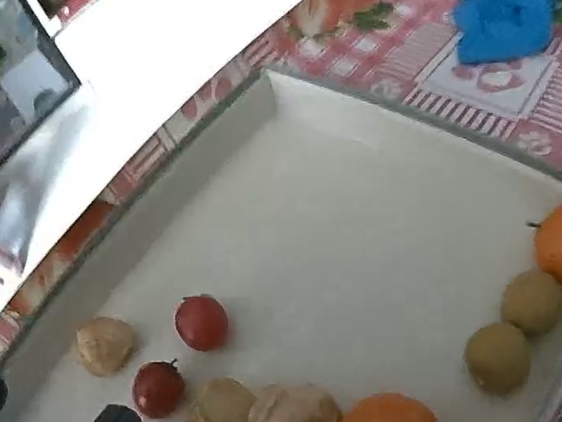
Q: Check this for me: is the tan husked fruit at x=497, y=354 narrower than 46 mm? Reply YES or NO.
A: YES
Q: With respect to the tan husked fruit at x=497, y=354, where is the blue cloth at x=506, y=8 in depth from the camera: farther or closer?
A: farther
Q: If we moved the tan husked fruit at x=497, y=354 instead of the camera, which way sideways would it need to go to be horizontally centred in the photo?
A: left
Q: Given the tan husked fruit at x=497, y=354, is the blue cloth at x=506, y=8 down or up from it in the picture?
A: up
